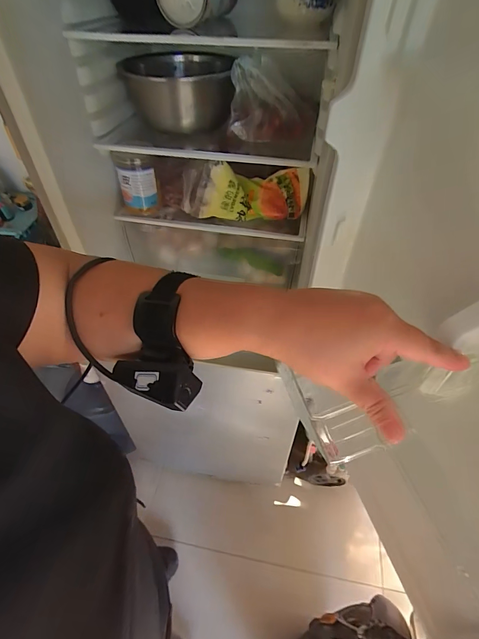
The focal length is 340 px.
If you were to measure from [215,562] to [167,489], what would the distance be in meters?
0.282

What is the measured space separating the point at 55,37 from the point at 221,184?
0.334m

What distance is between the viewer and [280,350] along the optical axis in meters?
0.232

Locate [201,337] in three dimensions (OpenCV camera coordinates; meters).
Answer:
(-0.028, 0.013, 0.249)

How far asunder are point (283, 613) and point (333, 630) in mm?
297

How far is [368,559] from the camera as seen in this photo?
3.648 ft

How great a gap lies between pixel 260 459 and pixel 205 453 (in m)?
0.178

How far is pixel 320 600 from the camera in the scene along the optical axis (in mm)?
1038

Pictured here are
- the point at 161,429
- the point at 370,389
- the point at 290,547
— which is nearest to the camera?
the point at 370,389

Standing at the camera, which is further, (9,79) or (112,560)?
(9,79)

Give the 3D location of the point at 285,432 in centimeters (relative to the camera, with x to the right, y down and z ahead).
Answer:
(11.8, 29.3, 87.4)

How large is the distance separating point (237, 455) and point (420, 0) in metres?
1.042

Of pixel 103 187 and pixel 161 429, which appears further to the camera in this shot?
pixel 161 429

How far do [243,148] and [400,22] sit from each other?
412mm

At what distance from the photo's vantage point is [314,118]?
0.636 m

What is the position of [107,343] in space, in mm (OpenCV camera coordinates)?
(-111, 20, 286)

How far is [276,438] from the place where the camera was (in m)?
0.907

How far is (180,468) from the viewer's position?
1.222 metres

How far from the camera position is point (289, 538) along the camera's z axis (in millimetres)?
1155

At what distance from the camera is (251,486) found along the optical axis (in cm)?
126.2

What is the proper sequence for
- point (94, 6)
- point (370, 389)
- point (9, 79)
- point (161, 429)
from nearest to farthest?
point (370, 389)
point (9, 79)
point (94, 6)
point (161, 429)

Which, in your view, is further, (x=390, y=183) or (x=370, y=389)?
(x=390, y=183)

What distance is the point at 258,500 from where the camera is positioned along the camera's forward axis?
1.234m
